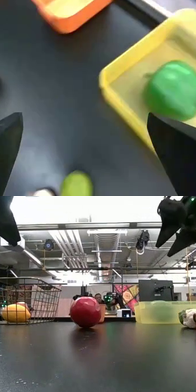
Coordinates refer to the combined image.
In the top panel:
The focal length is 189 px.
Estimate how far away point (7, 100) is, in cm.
32.8
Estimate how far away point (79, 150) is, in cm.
29.1
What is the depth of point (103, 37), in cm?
35.7
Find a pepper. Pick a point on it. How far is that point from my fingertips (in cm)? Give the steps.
Where the fingertips would meet: at (90, 122), depth ≈ 10.9 cm
Pepper: at (177, 96), depth ≈ 24.2 cm
Forward = object depth − fingertip depth = 24.2 − 10.9 = 13.3 cm
Right of the fingertips ≈ 12.5 cm
Down from the fingertips ≈ -1.1 cm
Straight-line distance = √(forward² + right² + down²) = √(13.3² + 12.5² + (-1.1)²) = 18.3 cm
